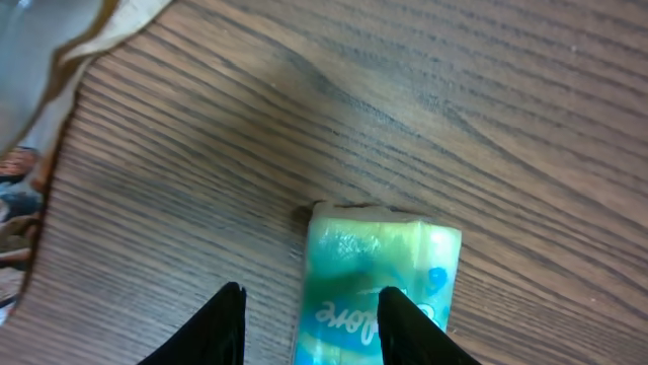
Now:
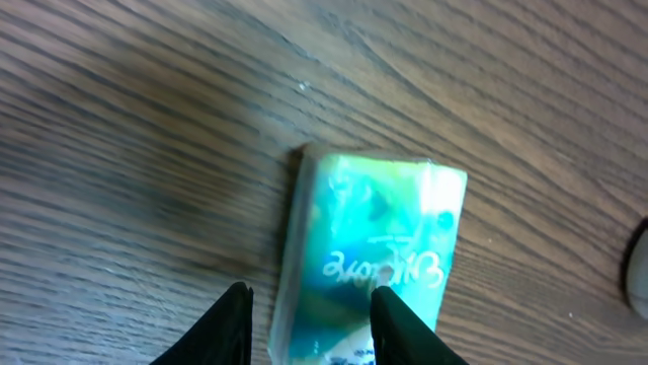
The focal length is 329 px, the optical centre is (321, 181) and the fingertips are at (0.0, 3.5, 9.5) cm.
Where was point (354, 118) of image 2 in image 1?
[451, 181]
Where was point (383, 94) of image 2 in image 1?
[477, 161]
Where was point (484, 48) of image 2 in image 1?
[582, 113]
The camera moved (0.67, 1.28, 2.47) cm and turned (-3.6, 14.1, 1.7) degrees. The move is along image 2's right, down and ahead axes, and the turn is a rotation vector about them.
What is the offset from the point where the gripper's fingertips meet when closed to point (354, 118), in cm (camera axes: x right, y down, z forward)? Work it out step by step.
In image 1: (451, 181)
Lens distortion: small
Corrected for the turn = (451, 181) rotated by (3.6, -14.1, -1.7) degrees = (364, 158)
Disparity in y = 158 - 118 = 40 px
Pixels from centre = 158 - 181 = -23 px
Depth = (focal length * move down - pixels from centre * move ahead) / disparity = (329 * 1.28 - (-23) * 2.47) / 40 = (421.12 - (-56.81)) / 40 = 477.93 / 40 = 11.9 cm
Right of the camera = (x - centre x) * depth / focal length = (354 - 321) * 11.9 / 329 = 1.2 cm
Down from the camera = (y - centre y) * depth / focal length = (118 - 181) * 11.9 / 329 = -2.3 cm
Offset = (right, down, depth) - fingertips = (1.2, -2.3, 11.9) - (0.0, 3.5, 9.5) = (1.2, -5.8, 2.4) cm
Between the fingers? no
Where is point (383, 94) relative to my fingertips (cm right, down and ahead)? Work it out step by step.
In image 1: (477, 161)
Lens distortion: small
Corrected for the turn = (477, 161) rotated by (3.6, -14.1, -1.7) degrees = (386, 139)
Disparity in y = 139 - 94 = 45 px
Pixels from centre = 139 - 181 = -42 px
Depth = (focal length * move down - pixels from centre * move ahead) / disparity = (329 * 1.28 - (-42) * 2.47) / 45 = (421.12 - (-103.74)) / 45 = 524.86 / 45 = 11.7 cm
Right of the camera = (x - centre x) * depth / focal length = (383 - 321) * 11.7 / 329 = 2.2 cm
Down from the camera = (y - centre y) * depth / focal length = (94 - 181) * 11.7 / 329 = -3.1 cm
Offset = (right, down, depth) - fingertips = (2.2, -3.1, 11.7) - (0.0, 3.5, 9.5) = (2.2, -6.6, 2.2) cm
Between the fingers? no
